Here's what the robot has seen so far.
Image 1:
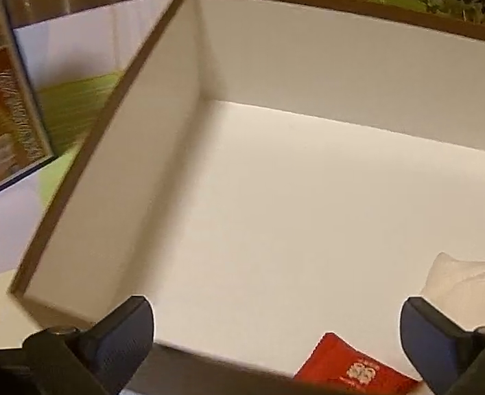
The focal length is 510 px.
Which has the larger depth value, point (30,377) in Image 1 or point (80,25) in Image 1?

Point (80,25) in Image 1.

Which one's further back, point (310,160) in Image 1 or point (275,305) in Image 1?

Looks like point (310,160) in Image 1.

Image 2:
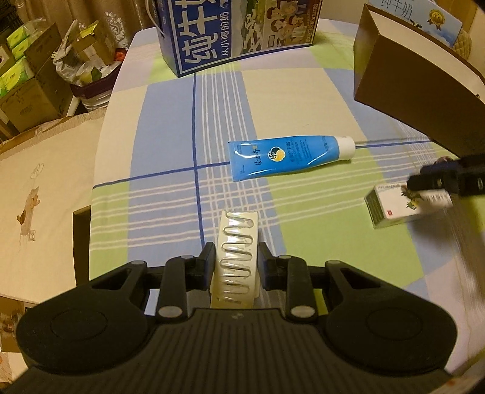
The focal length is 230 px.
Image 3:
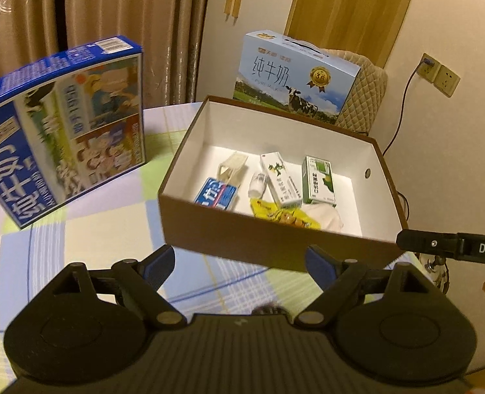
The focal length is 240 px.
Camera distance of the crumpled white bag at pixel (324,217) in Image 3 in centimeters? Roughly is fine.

Maybe 38 centimeters.

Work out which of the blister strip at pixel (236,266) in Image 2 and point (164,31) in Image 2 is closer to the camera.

The nearer one is the blister strip at pixel (236,266) in Image 2.

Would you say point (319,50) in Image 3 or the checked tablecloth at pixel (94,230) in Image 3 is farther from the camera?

Point (319,50) in Image 3 is the farther one.

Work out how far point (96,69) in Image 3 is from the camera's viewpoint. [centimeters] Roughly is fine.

Roughly 24 centimeters.

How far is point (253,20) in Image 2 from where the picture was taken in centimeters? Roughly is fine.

28 centimeters or so.

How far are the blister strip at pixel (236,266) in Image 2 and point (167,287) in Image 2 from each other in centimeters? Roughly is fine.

Somewhere around 6 centimeters.

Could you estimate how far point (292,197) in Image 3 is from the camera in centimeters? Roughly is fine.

Somewhere near 40 centimeters.

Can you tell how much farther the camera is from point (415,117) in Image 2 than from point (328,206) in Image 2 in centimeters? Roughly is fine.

Around 4 centimeters deeper.

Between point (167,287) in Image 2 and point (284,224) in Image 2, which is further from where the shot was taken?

Point (284,224) in Image 2, by depth.

